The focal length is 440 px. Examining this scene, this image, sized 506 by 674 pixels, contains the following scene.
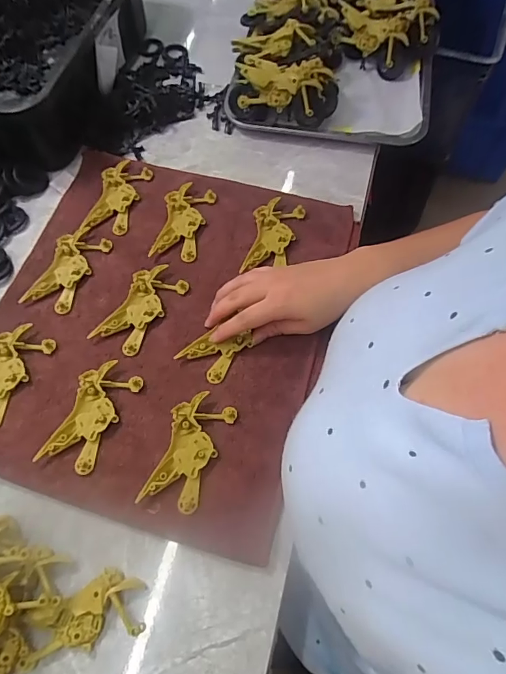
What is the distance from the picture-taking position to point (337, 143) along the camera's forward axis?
1.840 ft

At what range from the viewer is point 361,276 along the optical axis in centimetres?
40.9

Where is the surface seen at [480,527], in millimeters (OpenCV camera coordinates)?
(100, 83, 192)

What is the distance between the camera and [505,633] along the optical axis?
17.3cm

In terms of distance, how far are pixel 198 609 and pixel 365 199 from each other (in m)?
0.461

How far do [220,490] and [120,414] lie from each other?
0.382ft

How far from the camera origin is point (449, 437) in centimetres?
22.2

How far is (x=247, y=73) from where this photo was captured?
0.534 metres

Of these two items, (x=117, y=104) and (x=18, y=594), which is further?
(x=117, y=104)

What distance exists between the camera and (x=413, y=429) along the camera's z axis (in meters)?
0.242

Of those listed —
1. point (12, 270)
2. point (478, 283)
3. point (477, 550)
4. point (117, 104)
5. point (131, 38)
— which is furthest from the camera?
point (131, 38)

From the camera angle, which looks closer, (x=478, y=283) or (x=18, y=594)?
(x=478, y=283)

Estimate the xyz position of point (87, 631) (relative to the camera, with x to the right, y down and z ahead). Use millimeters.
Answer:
(-127, 226, 337)

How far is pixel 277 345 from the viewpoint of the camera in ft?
1.432

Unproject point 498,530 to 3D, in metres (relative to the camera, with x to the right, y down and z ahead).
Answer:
(0.104, 0.082, 0.186)

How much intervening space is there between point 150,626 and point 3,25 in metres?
0.817

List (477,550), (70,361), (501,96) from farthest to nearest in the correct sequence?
(501,96) → (70,361) → (477,550)

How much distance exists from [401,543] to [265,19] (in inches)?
27.76

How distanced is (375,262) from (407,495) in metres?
0.250

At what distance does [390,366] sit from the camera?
287mm

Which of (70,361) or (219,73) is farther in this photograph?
(219,73)

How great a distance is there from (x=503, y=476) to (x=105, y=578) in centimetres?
30.5

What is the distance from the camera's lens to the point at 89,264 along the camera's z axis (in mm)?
482
